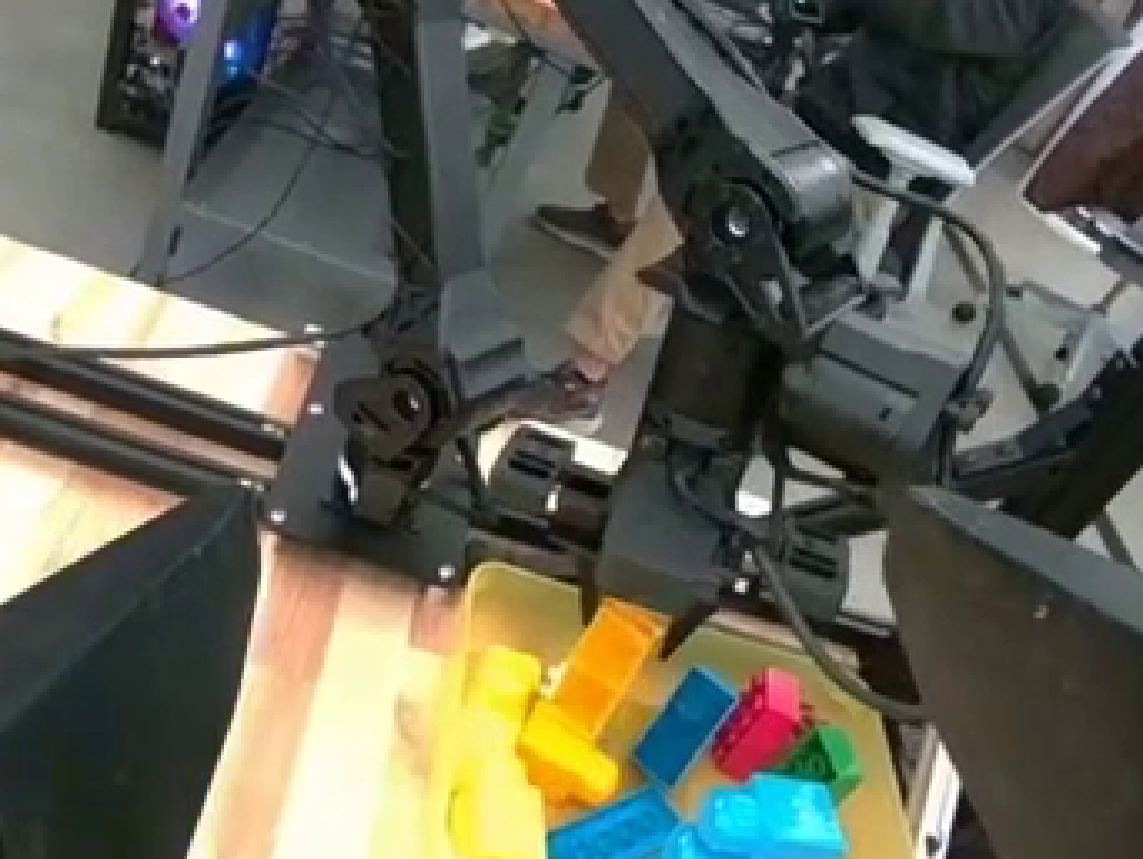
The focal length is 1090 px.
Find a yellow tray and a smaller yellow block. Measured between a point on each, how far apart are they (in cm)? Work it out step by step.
Yellow tray: pixel (523, 606), depth ~ 63.4 cm
Smaller yellow block: pixel (573, 773), depth ~ 56.7 cm
Gap across the image ~ 7.6 cm
Depth gap = 63.4 - 56.7 = 6.7 cm
Straight-line distance = sqrt(gap across the image**2 + depth gap**2) = sqrt(7.6**2 + 6.7**2) = 10.1 cm
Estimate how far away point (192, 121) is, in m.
2.026
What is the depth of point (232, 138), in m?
2.548
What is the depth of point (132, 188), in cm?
242.4
